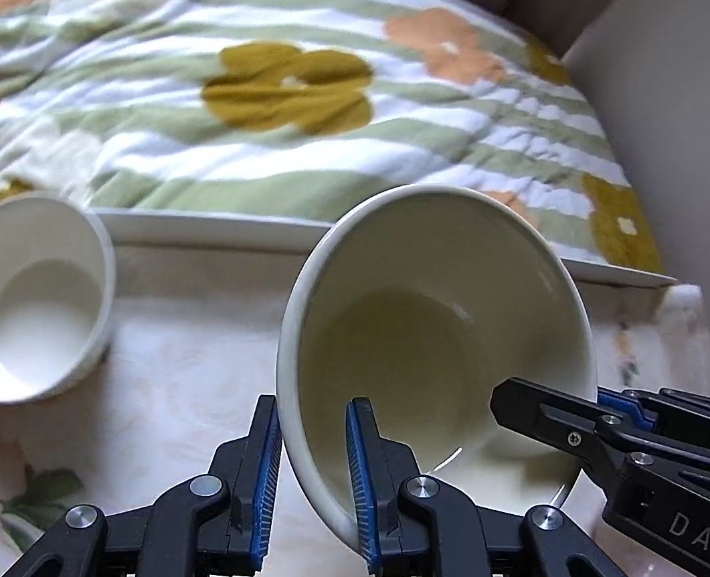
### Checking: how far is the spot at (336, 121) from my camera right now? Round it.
About 56 cm.

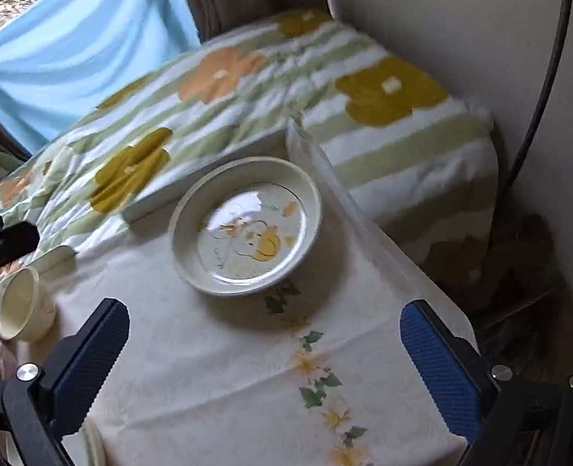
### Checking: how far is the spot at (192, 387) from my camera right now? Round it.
About 28 cm.

